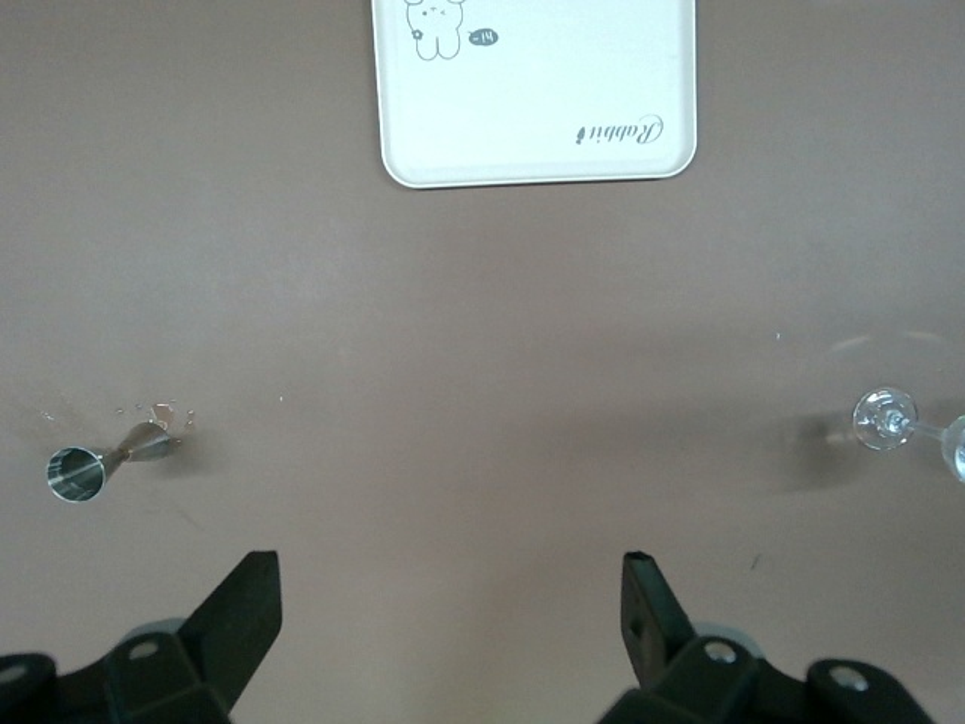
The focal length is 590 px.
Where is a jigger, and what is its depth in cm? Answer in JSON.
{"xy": [79, 471], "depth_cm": 49.3}
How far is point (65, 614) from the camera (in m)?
0.61
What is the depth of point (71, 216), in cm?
56.2
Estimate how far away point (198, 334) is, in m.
0.58
